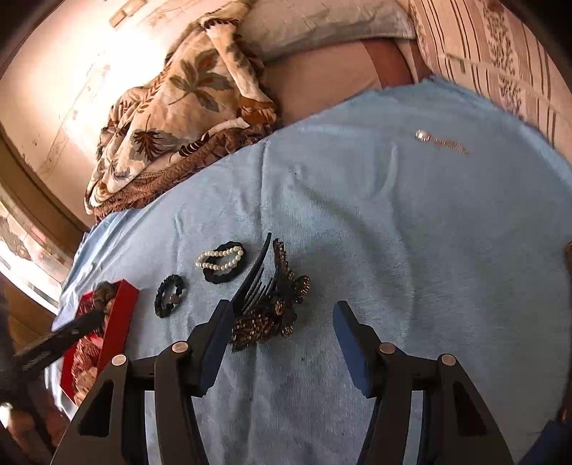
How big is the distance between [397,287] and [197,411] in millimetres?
201

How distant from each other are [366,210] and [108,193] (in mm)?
698

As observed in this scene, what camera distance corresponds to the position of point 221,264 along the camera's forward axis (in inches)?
9.53

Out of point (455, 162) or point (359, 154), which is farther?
point (359, 154)

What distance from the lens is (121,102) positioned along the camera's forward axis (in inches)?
20.06

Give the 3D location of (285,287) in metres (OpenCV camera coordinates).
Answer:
(0.002, 0.031, 0.164)

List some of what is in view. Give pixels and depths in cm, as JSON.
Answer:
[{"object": "beaded hair comb", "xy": [271, 304], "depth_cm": 15.6}]

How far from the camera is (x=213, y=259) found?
25.2 centimetres

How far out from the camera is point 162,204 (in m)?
0.461

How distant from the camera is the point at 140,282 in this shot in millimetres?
309

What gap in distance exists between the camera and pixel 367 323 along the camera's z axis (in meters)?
0.142

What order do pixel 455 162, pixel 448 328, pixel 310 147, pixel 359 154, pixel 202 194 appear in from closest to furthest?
pixel 448 328, pixel 455 162, pixel 359 154, pixel 310 147, pixel 202 194

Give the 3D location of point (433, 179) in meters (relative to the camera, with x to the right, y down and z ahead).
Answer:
(0.158, -0.071, 0.182)

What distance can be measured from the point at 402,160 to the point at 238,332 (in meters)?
0.246

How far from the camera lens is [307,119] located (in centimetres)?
40.0

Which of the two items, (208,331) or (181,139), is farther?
(181,139)

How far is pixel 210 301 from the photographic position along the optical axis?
222 mm

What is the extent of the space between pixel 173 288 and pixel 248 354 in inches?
6.11
